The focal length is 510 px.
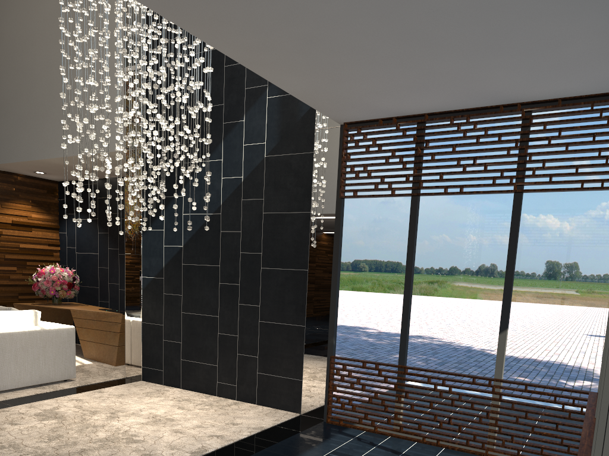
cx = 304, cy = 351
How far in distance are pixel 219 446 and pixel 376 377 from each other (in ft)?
5.23

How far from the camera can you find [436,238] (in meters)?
4.39

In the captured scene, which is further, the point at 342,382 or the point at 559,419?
the point at 342,382

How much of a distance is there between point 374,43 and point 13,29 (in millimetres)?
6467

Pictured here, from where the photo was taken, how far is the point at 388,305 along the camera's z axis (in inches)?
184

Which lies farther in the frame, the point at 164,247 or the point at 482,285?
the point at 164,247

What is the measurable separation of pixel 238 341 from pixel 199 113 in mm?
2501

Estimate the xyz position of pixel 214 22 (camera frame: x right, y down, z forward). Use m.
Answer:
(-0.50, -1.82, 2.85)

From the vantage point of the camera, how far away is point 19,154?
23.7ft

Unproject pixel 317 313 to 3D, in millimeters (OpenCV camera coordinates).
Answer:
(132, -368, 5063)

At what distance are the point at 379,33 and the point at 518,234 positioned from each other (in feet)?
6.32

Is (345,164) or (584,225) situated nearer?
(584,225)

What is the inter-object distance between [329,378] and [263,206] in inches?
74.5

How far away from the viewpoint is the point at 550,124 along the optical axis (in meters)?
3.80

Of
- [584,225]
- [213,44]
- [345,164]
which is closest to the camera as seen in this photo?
[213,44]

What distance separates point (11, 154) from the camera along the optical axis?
7320 millimetres

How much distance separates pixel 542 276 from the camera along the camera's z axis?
158 inches

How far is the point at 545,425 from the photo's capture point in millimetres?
4113

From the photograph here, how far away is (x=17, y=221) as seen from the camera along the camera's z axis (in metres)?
8.32

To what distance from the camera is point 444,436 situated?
14.9ft

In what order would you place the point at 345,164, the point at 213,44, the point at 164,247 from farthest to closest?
the point at 164,247 > the point at 345,164 > the point at 213,44

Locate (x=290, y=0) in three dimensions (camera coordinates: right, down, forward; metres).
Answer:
(-0.07, -1.76, 2.57)

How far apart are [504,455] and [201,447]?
249 centimetres
